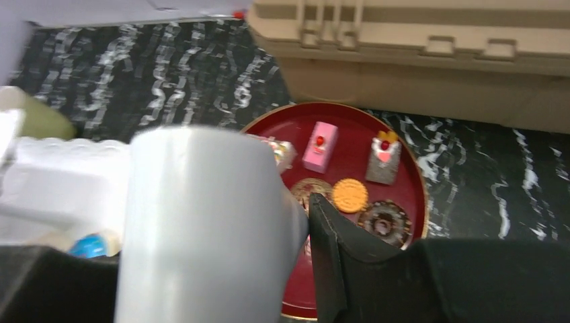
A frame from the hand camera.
1. Which has the larger depth value, pixel (160,123) or pixel (393,284)?
Pixel (160,123) is more distant.
2. please estimate depth for pixel (160,55)
Round it.
I'd estimate 58 cm.
3. Distance to pixel (470,41) exceeds distance to pixel (349,301) by how much? Round it.
by 20 cm
4. How far away does pixel (269,63) sit from the point where this was shot? Round it.
It's 53 cm away.
5. What's the range from the camera to pixel (155,92)? Round it.
55 cm from the camera.
